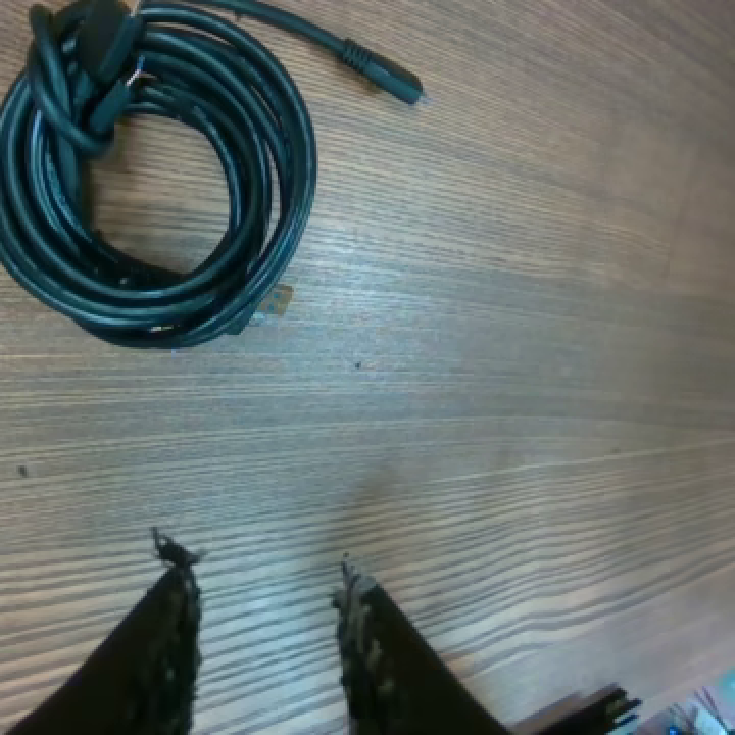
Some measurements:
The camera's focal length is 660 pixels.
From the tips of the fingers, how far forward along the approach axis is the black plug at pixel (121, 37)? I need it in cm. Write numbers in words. fourteen centimetres
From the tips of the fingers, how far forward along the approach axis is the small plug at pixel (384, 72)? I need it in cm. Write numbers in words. twenty-three centimetres
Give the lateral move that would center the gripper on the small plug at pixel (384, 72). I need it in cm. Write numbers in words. right four centimetres
